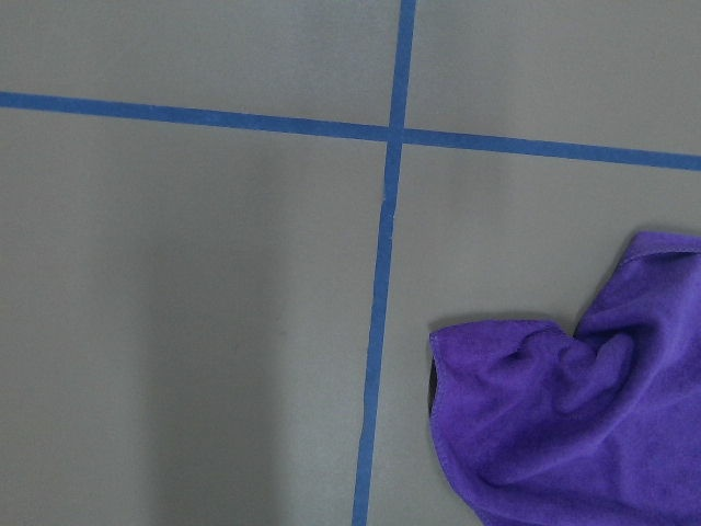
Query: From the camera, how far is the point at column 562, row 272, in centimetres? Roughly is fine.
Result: 35 centimetres.
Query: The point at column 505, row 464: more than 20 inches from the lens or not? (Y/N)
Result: N.
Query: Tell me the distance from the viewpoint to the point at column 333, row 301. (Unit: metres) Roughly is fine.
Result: 0.34 metres.
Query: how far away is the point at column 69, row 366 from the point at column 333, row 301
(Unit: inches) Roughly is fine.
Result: 7 inches.
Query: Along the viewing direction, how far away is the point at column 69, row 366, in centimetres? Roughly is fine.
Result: 34 centimetres.
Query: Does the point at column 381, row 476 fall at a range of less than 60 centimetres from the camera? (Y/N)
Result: Y.
